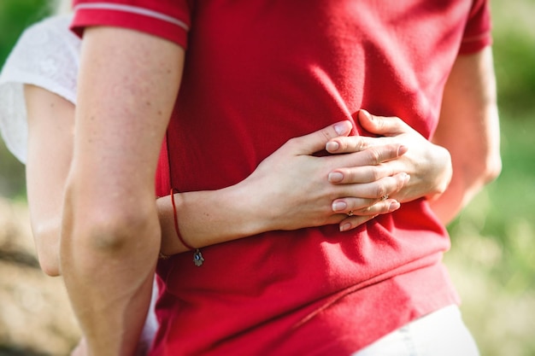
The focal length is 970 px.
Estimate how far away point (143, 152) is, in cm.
74.5
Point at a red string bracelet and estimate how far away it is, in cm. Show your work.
Position in the image: (197, 252)
Opposite edges: (171, 188), (199, 266)
Size in pixels = √((199 − 171)² + (266 − 188)²) = 83 px
True size ≈ 7.3 cm
Depth = focal length × true size ÷ size in pixels = 970 × 7.3 ÷ 83 = 85.3 cm
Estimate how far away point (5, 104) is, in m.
1.053
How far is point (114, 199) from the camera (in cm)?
74.8
